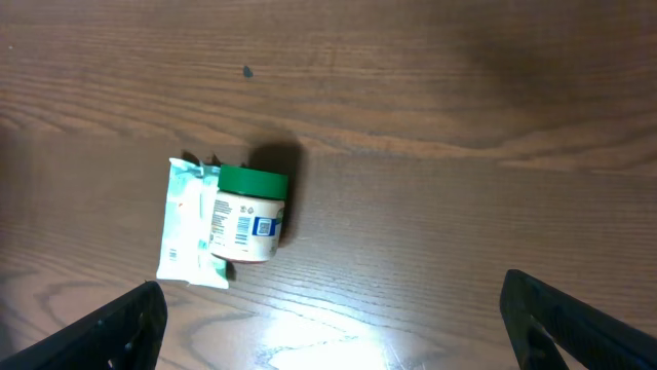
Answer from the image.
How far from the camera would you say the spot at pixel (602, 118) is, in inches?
11.4 inches
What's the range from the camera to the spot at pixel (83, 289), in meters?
0.405 meters
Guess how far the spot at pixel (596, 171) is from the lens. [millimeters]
290 millimeters
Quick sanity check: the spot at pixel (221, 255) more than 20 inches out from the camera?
no
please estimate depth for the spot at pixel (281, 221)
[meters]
0.322 meters
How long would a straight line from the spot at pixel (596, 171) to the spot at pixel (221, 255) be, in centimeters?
34.0 centimeters
